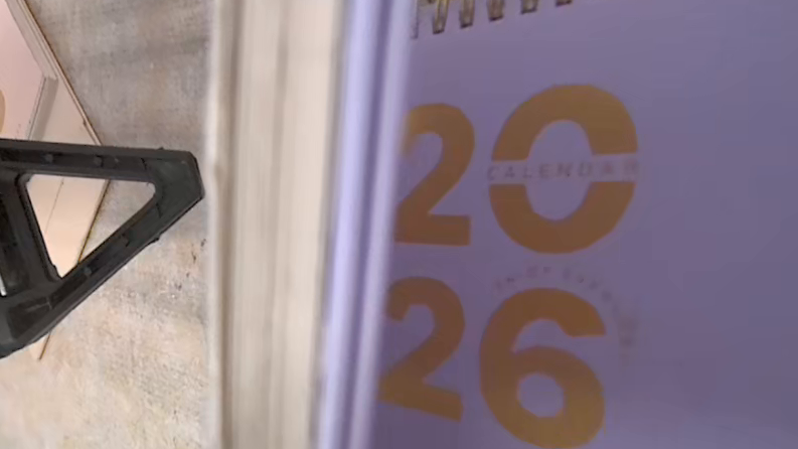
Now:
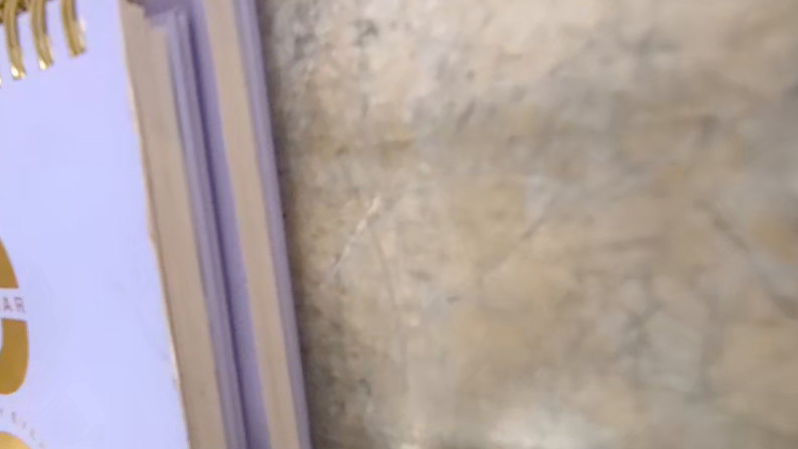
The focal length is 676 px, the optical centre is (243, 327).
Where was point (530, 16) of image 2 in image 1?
out of view
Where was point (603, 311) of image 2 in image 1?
out of view
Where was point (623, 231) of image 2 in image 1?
out of view
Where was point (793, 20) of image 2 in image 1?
out of view
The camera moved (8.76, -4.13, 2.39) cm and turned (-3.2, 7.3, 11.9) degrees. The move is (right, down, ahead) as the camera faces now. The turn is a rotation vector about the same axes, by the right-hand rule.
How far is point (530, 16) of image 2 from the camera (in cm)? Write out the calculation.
Same point in image 1: out of view, so can't triangulate
Depth: about 8.1 cm
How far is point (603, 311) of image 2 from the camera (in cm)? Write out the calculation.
Same point in image 1: out of view, so can't triangulate
Depth: about 8.4 cm
